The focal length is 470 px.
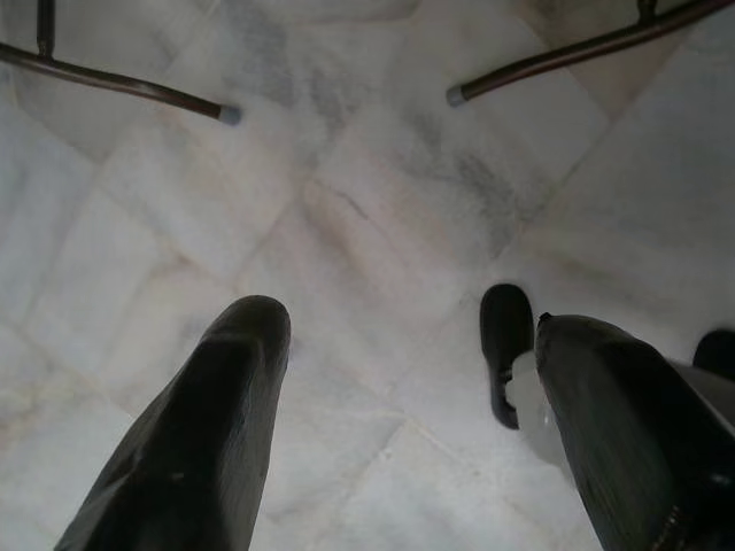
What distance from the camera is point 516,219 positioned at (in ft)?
2.102

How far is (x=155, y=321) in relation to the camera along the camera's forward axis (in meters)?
0.714

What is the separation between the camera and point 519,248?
640mm

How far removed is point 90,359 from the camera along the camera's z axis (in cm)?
73.2

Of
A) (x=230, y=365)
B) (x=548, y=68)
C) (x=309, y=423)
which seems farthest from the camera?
(x=309, y=423)

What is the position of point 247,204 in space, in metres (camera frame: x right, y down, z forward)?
(-0.178, -0.105, 0.691)

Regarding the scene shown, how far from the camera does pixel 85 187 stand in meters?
0.732

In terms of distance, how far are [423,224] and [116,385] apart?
53.6 cm

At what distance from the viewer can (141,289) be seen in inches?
28.18

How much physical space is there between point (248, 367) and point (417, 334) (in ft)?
1.971

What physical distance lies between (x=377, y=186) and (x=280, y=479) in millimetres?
453

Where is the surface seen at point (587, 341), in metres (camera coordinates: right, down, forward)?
(0.039, 0.012, 0.082)

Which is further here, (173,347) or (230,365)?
(173,347)

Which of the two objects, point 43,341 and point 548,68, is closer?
point 548,68

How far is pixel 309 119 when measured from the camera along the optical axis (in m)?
0.678

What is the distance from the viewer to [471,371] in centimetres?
65.2

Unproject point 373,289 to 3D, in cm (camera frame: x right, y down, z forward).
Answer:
(0.9, 2.0, 66.8)

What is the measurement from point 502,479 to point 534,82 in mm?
557

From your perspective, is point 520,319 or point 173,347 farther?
point 173,347

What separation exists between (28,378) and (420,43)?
80.5 centimetres

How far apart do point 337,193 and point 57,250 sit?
0.459m

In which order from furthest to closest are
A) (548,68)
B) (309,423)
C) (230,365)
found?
(309,423)
(548,68)
(230,365)

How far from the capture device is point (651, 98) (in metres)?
0.627
